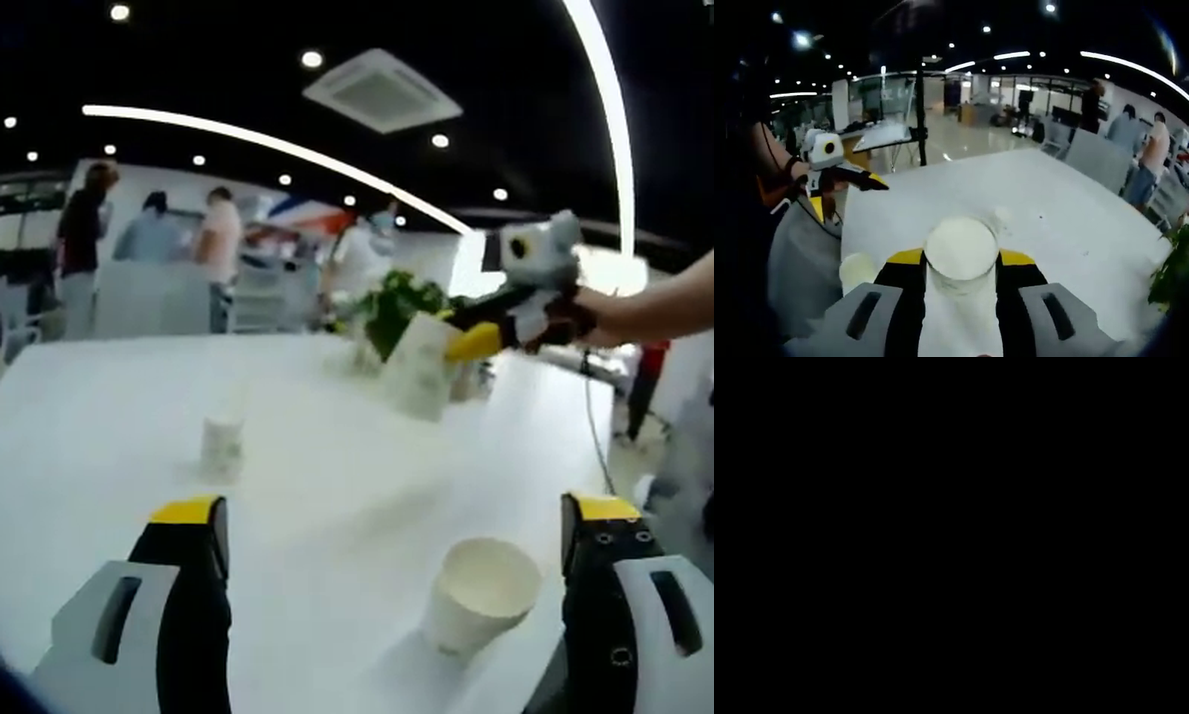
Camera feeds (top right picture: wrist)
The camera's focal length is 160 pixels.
Operator: Work out how far the cup at 961,256 is from the camera's viewpoint. Give it in centimeters.
Robot: 9.6 cm
Operator: Is pixel 942,260 less than 20 cm away from where the picture was taken? Reply YES or NO.
Robot: YES
Operator: Depth reading at pixel 1032,89? Give it in centimeters.
Robot: 485.5 cm
Operator: Do you think pixel 986,176 or pixel 975,245 is closer to the camera?
Robot: pixel 975,245
Operator: Pixel 942,117 further away than pixel 1027,219? Reply YES or NO.
Robot: YES
Operator: Report the point-to-point distance between pixel 986,176 and the cup at 961,256. Give it in centimeters.
Robot: 59.5 cm
Operator: How far does pixel 1024,73 lie from the point of view of this shot? Give it in centimeters.
Robot: 463.0 cm
